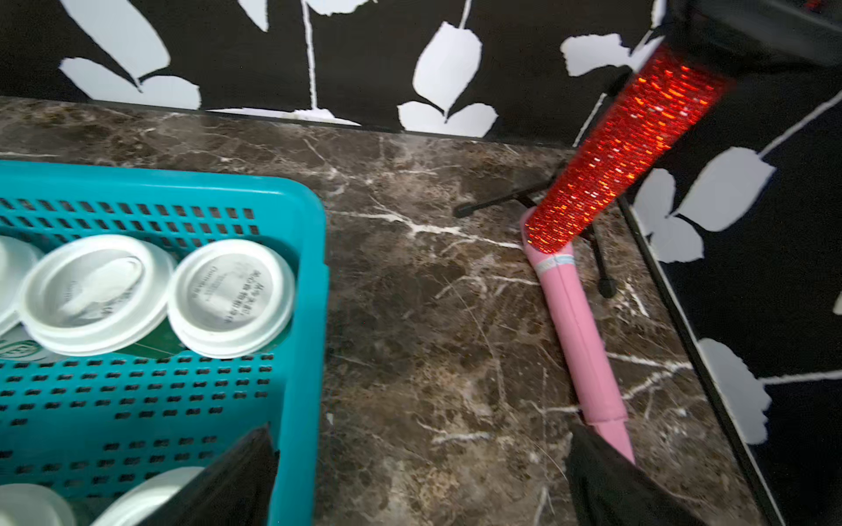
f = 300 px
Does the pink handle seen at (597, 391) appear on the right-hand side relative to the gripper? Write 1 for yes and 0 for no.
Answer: 1
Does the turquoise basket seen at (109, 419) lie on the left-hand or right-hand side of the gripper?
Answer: Looks like left.
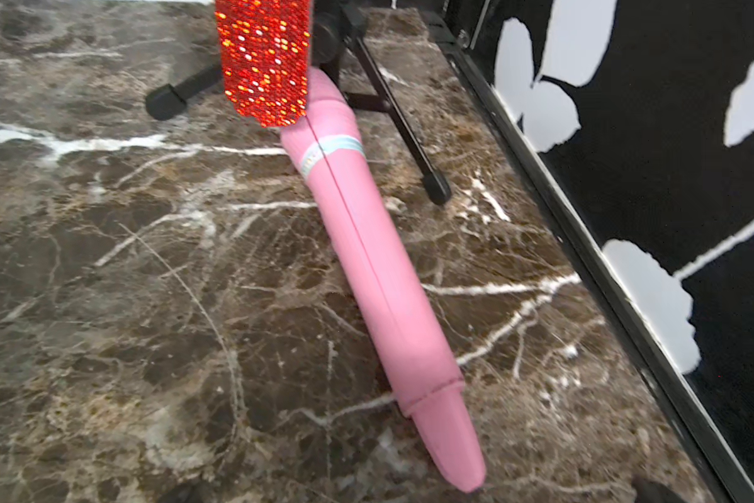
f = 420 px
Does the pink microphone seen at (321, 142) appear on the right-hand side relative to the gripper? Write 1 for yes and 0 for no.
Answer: 0
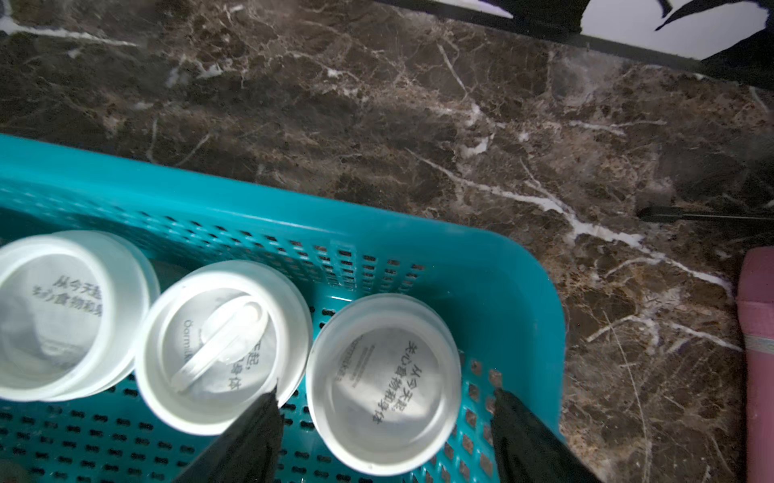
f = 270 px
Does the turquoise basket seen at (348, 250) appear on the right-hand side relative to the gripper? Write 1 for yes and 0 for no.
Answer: 0
